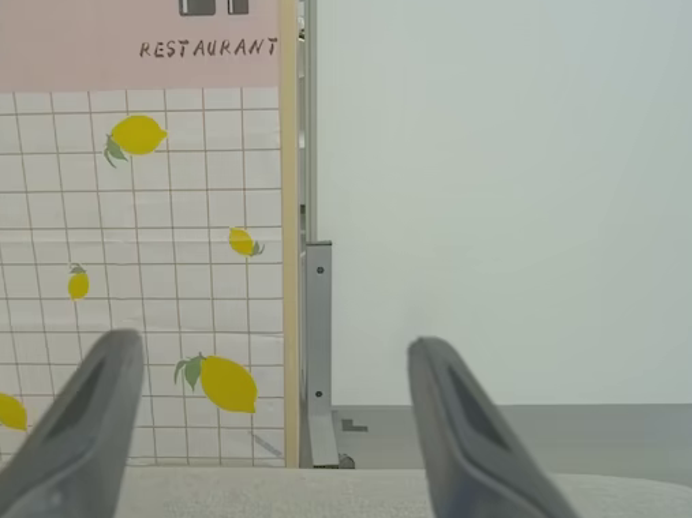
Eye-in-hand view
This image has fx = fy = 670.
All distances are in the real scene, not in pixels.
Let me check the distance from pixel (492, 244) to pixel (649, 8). 15.4 inches
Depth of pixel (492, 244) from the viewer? 43.4 inches
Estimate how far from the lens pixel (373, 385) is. 45.5 inches
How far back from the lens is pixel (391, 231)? 42.8 inches
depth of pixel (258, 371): 37.7 inches
